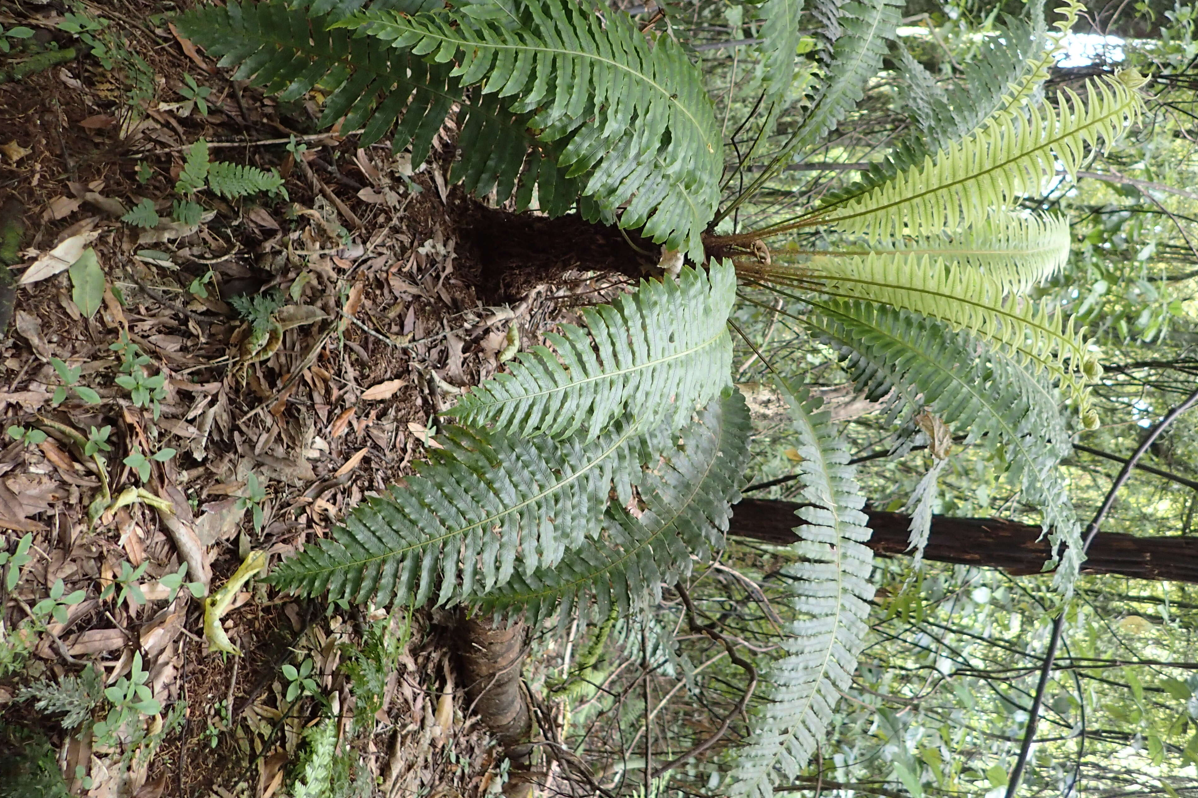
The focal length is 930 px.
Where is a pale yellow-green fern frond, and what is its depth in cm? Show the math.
Position in the image: (990, 164)
Edge pixels: (808, 222), (1137, 95)
Span in the image = sqrt((1137 - 808)**2 + (222 - 95)**2) = 353 px
True span ~ 50.4 cm
Distance = focal length * true span / span in the image = 930 * 50.4 / 353 = 132.8 cm
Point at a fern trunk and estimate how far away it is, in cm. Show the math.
Position in the image: (547, 251)
Edge pixels: (465, 246), (658, 253)
Span in the image = sqrt((658 - 465)**2 + (253 - 246)**2) = 193 px
True span ~ 30.6 cm
Distance = focal length * true span / span in the image = 930 * 30.6 / 193 = 147.5 cm
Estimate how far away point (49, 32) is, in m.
1.087
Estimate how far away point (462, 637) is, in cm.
148.0
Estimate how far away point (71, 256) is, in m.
1.043
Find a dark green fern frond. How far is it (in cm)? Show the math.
Position in the image: (469, 517)
Edge pixels: (281, 587), (642, 448)
Span in the image = sqrt((642 - 281)**2 + (587 - 448)**2) = 387 px
True span ~ 45.3 cm
Distance = focal length * true span / span in the image = 930 * 45.3 / 387 = 108.9 cm
